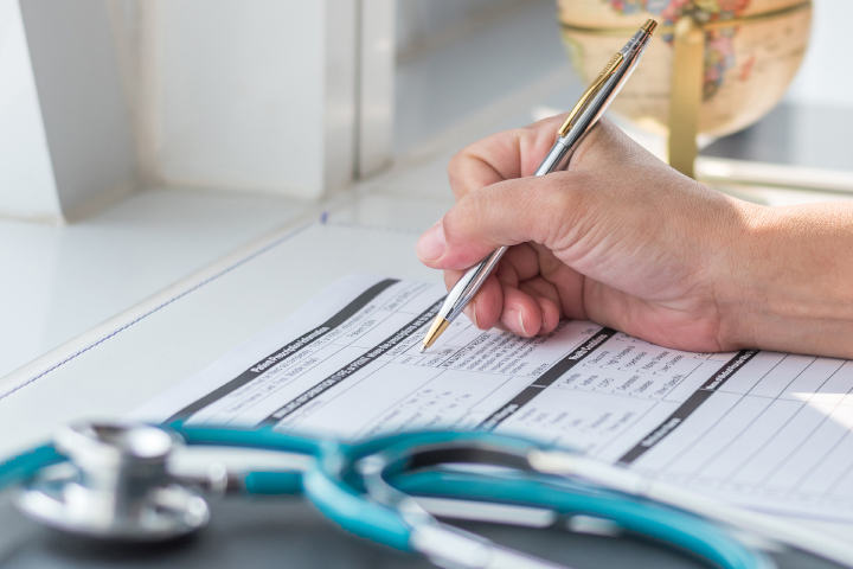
> Taking the pen at (551, 162) as the closer one, how much farther is the spot at pixel (126, 255), in cm? Format: JSON
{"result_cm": 8.1}
> Out of the pen clip at (591, 93) and the stethoscope chest piece at (114, 487), which is closer in? Format: JSON
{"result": "stethoscope chest piece"}
> For this photo, is the spot at pixel (37, 123) or the spot at pixel (656, 245) closer to the camera? Format: JSON
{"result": "spot at pixel (656, 245)"}
